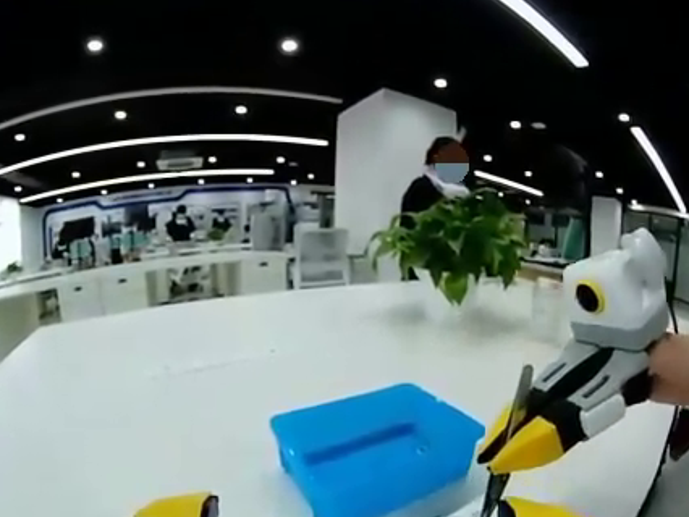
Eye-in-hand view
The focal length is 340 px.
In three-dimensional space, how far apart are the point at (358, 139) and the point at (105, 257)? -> 4.07 metres.
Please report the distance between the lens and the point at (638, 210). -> 3.93 metres.
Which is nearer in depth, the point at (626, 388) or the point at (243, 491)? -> The point at (626, 388).
